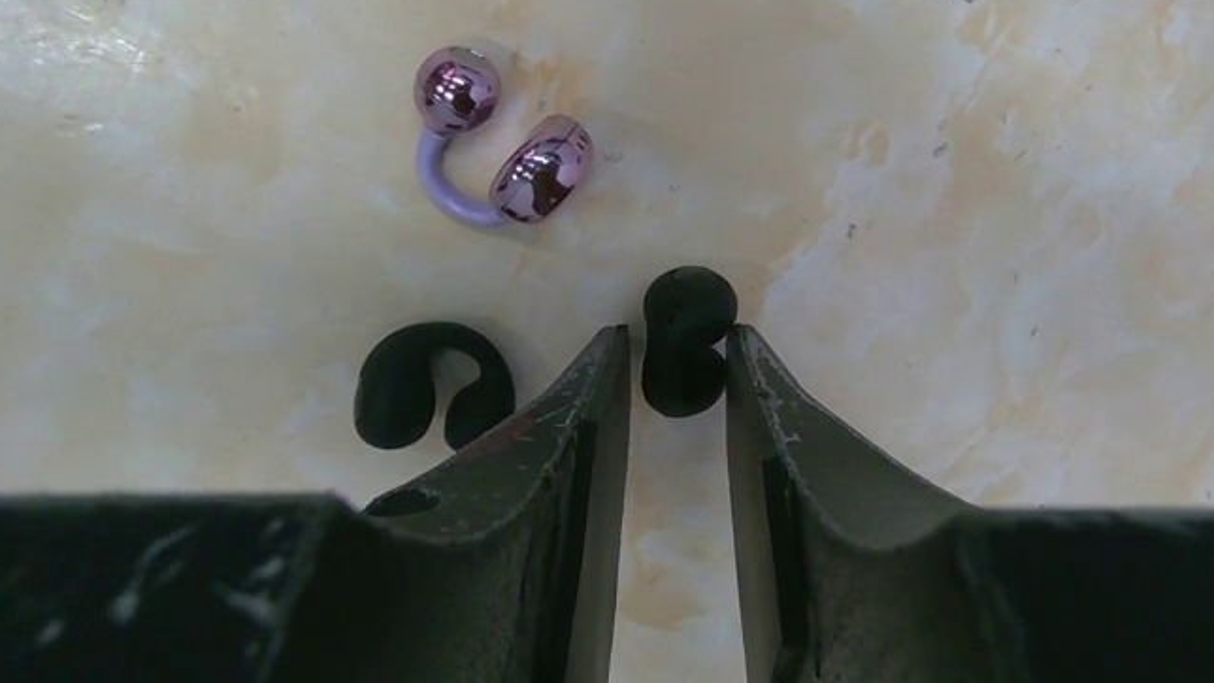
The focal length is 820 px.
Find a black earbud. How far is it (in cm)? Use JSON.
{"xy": [689, 304], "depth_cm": 14.6}
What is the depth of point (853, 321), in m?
0.16
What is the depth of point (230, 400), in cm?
13.9
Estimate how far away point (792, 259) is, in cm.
15.4
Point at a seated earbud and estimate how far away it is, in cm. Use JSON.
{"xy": [540, 178], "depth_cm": 12.3}
